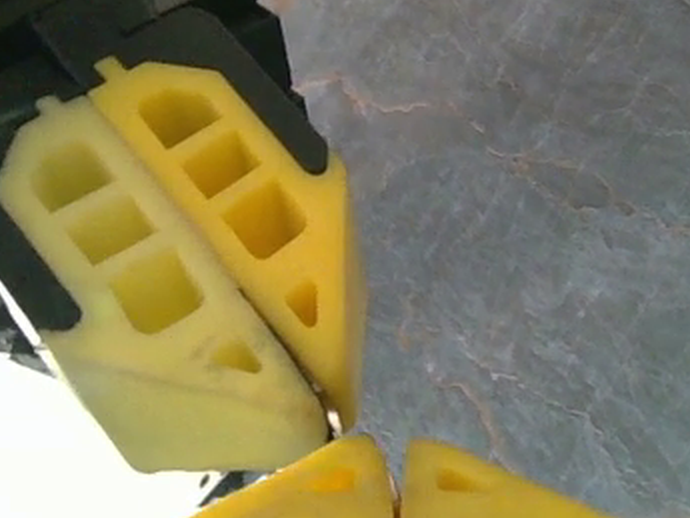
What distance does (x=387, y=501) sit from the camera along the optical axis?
0.253ft

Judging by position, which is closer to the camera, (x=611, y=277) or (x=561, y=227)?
(x=611, y=277)

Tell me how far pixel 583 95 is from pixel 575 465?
15.7 cm

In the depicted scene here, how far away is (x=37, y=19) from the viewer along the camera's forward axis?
13.1cm

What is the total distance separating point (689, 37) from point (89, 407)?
0.28 meters

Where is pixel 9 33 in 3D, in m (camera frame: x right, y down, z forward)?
(-0.056, -0.038, 0.131)

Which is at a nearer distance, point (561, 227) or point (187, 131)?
point (187, 131)

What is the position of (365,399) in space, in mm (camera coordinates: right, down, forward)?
(10, 67, 387)

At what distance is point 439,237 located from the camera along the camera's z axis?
38.2 cm

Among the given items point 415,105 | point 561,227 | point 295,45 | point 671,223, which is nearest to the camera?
point 671,223

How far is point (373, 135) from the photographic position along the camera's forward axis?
0.46 meters

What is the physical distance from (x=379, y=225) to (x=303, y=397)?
322mm

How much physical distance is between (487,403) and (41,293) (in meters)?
0.24

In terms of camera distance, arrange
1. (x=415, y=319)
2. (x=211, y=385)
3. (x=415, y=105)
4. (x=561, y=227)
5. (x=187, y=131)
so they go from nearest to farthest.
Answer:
(x=211, y=385)
(x=187, y=131)
(x=561, y=227)
(x=415, y=319)
(x=415, y=105)

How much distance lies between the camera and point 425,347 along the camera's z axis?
0.36 m

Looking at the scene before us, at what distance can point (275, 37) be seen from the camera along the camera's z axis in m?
0.17

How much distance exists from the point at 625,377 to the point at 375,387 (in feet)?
0.46

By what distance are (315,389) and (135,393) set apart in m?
0.02

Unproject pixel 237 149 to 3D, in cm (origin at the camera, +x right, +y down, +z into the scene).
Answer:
(-1.7, -1.8, 12.4)

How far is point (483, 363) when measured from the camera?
33.2 cm

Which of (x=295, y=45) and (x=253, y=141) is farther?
(x=295, y=45)

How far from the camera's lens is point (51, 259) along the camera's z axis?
0.11 metres

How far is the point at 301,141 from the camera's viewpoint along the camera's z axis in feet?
0.41
